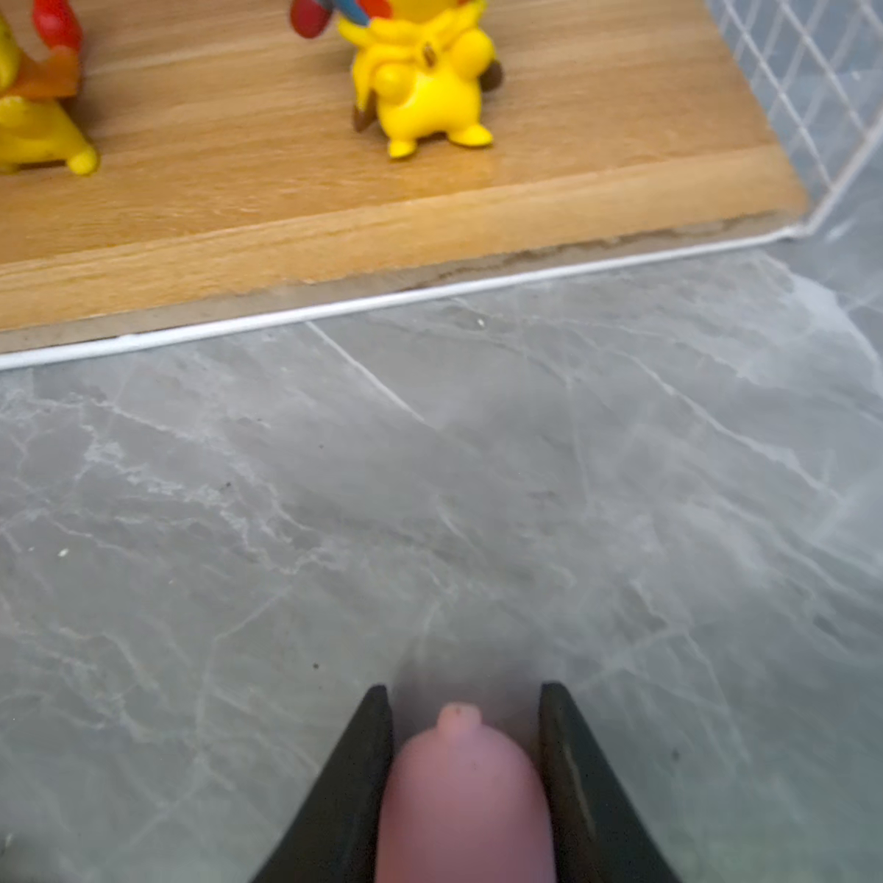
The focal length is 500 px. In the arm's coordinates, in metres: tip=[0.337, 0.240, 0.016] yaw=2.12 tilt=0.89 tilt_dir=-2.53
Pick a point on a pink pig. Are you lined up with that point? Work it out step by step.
Pink pig: pixel (461, 795)
Going straight down, the gripper lands at: (459, 709)
Gap right in the picture ≈ 0.001 m
Gap up in the picture ≈ -0.011 m
Picture right, in the arm's axes = (cos(yaw), sin(yaw)) = (cos(2.12), sin(2.12)) = (-0.522, 0.853)
Picture up, in the arm's axes = (-sin(yaw), cos(yaw)) = (-0.853, -0.522)
Move = gap right × picture right + gap up × picture up = 0.001 × (-0.522, 0.853) + (-0.011) × (-0.853, -0.522) = (0.009, 0.007) m
Target = tip + move = (0.337, 0.240) + (0.009, 0.007) = (0.346, 0.247) m
Length of the move = √(0.009² + 0.007²) = 0.011 m
Lined up (within 0.02 m)? 0.011 < 0.02, so yes
